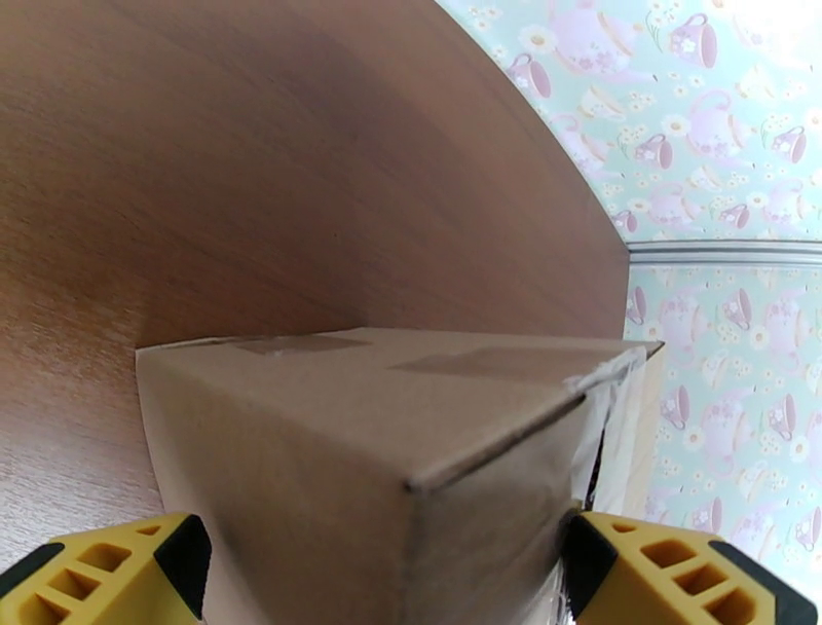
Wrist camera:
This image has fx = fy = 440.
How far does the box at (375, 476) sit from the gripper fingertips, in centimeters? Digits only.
4.6
